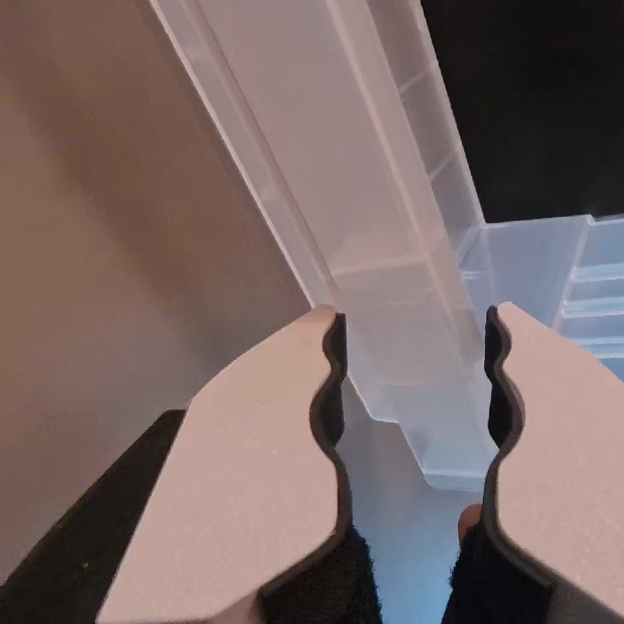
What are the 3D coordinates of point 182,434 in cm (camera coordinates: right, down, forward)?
(-1.9, 2.0, 9.2)

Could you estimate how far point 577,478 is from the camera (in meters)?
0.073

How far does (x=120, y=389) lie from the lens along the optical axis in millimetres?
116

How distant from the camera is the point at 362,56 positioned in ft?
0.333

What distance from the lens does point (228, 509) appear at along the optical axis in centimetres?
7.7

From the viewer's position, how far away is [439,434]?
146mm

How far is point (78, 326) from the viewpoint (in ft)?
0.368

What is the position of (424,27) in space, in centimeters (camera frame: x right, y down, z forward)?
(4.5, -10.8, 21.7)

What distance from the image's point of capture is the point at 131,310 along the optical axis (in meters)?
0.120

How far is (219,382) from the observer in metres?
0.103

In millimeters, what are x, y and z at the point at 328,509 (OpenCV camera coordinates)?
(3, 27, 75)

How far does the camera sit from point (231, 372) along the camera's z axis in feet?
0.348
